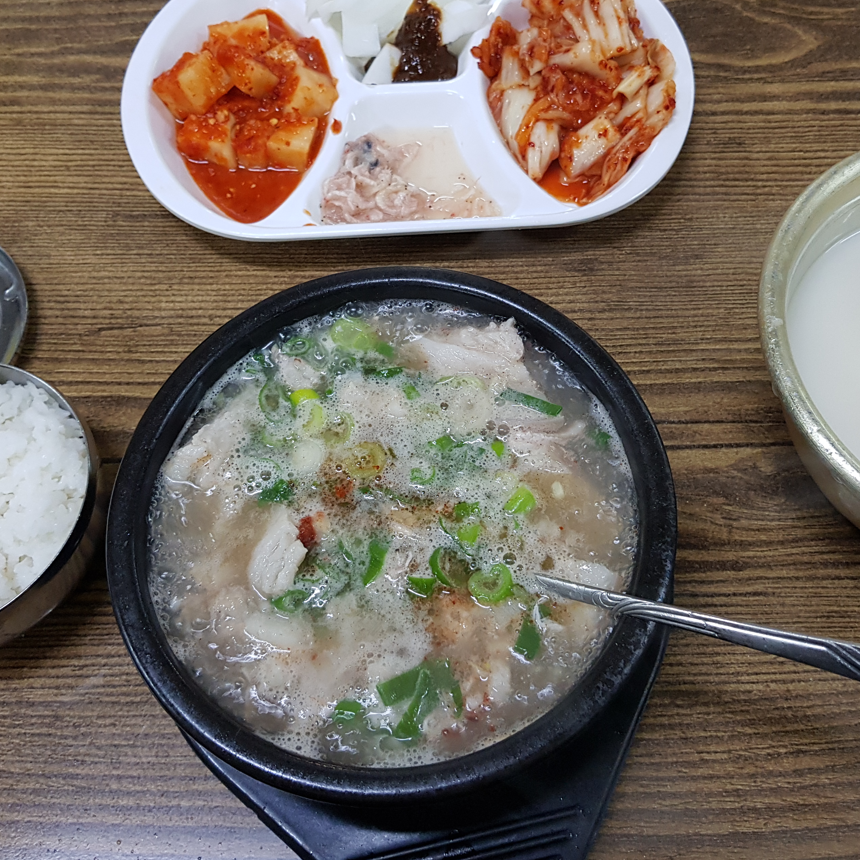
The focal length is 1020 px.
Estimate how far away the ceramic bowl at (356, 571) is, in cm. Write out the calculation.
Endpoints: (105, 543), (675, 543)
Actual span ≈ 18.6 cm
Span in pixels = 675 − 105 = 570 px
Depth = focal length × actual span / span in pixels = 1020 × 18.6 / 570 = 33.3 cm
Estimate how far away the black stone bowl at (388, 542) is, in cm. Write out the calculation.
Endpoints: (105, 532), (675, 532)
Actual span ≈ 18.6 cm
Span in pixels = 675 − 105 = 570 px
Depth = focal length × actual span / span in pixels = 1020 × 18.6 / 570 = 33.3 cm
